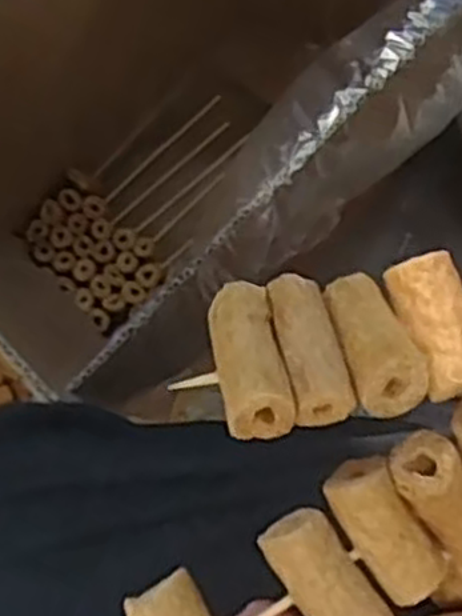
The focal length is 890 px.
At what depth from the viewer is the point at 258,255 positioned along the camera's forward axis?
1.506 feet

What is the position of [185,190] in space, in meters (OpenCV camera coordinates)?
(-0.039, -0.101, 0.752)

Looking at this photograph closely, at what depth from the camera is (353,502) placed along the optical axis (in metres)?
0.247

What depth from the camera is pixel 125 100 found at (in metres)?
0.679

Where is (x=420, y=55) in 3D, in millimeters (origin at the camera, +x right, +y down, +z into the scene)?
(101, -134, 460)

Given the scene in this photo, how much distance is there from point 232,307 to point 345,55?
28.7 cm

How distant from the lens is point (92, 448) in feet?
1.346

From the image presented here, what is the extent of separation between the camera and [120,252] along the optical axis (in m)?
0.719

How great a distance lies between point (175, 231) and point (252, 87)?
139 millimetres

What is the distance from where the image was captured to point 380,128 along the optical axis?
468 mm

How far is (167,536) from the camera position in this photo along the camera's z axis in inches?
14.70

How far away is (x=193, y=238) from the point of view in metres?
0.753

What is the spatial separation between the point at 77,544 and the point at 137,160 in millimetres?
448

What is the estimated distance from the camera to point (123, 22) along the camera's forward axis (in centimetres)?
60.4

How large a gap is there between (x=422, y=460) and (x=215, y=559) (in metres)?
0.148

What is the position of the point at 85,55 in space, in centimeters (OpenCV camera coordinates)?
(-10.3, -17.9, 61.2)
